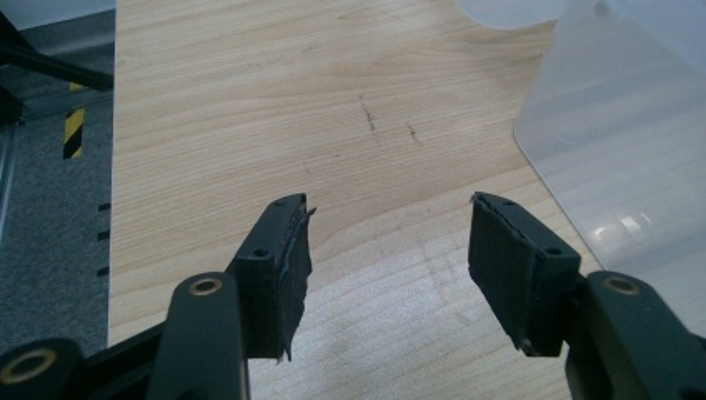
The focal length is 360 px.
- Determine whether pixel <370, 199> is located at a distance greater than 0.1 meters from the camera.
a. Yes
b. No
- a
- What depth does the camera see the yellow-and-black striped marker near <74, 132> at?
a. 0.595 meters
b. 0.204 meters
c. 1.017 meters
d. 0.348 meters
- c
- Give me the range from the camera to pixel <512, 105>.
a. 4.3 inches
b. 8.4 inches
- b
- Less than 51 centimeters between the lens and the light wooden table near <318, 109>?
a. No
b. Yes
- b
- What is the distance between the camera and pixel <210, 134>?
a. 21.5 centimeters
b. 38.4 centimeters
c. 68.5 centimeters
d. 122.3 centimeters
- a
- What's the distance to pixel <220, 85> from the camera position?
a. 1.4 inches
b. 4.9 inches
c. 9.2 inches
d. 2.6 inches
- c
